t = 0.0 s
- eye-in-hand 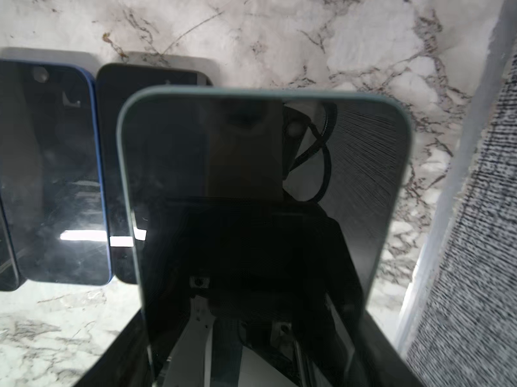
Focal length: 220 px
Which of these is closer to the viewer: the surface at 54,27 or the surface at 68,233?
the surface at 54,27
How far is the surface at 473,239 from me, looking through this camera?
22.9 centimeters
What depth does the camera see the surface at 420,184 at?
17.4 centimeters
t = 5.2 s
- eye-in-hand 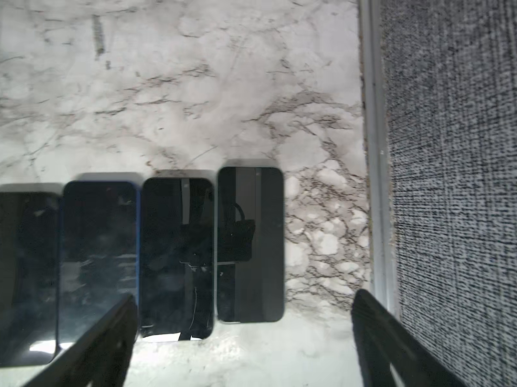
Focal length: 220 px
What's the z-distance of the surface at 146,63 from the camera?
21.0 centimeters
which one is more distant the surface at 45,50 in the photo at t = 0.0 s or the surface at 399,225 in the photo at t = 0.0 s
the surface at 399,225 in the photo at t = 0.0 s
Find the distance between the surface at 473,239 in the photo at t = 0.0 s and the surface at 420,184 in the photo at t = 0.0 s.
10.7 centimeters
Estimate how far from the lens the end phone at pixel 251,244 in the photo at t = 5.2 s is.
22.2 centimeters
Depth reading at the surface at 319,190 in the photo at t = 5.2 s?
24.8 centimeters
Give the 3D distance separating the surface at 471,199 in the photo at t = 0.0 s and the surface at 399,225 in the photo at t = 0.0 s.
10.3 centimeters
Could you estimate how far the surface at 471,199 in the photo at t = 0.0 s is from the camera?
23.0 centimeters
